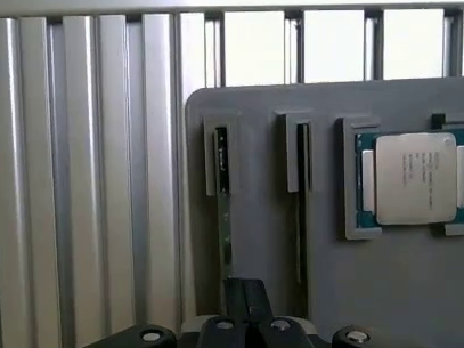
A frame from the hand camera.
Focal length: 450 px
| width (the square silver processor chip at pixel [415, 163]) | 38 mm |
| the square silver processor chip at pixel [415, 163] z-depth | 206 mm |
